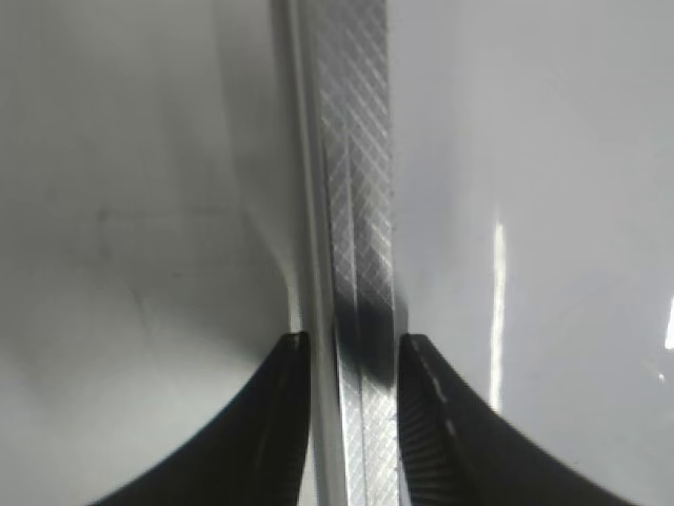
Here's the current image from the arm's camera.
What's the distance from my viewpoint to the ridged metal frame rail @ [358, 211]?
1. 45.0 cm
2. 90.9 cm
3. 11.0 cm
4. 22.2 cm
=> 3
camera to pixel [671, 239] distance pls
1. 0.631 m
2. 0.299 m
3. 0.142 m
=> 3
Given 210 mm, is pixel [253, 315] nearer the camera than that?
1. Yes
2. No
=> 1
